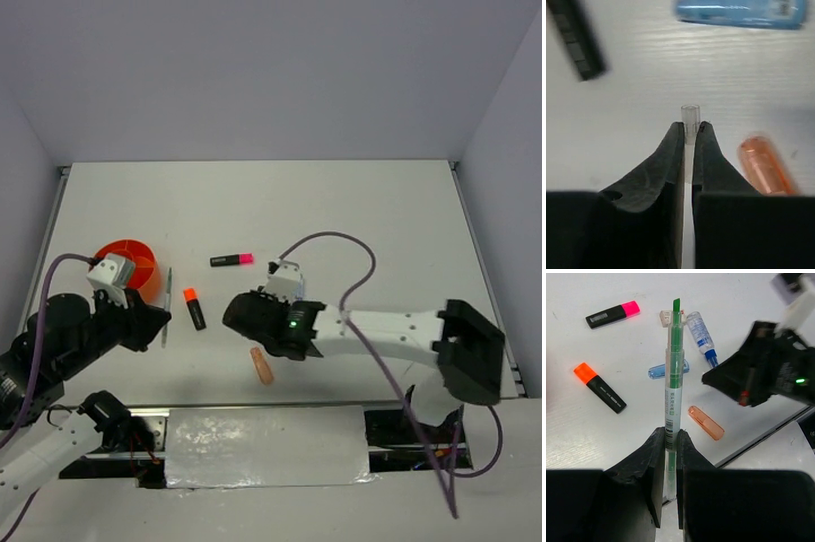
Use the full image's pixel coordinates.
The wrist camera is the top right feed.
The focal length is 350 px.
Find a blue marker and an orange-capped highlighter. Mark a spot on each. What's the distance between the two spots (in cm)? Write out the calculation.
Blue marker: at (741, 7), depth ≈ 21.6 cm
Orange-capped highlighter: at (566, 24), depth ≈ 26.3 cm
Difference across the image ≈ 12.8 cm
Depth difference = 26.3 − 21.6 = 4.7 cm
Straight-line distance = √(difference across the image² + depth difference²) = √(12.8² + 4.7²) = 13.6 cm
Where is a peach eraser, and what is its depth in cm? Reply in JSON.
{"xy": [765, 166], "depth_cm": 22.6}
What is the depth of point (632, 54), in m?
0.262
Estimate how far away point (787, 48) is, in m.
0.222
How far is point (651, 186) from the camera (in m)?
0.082
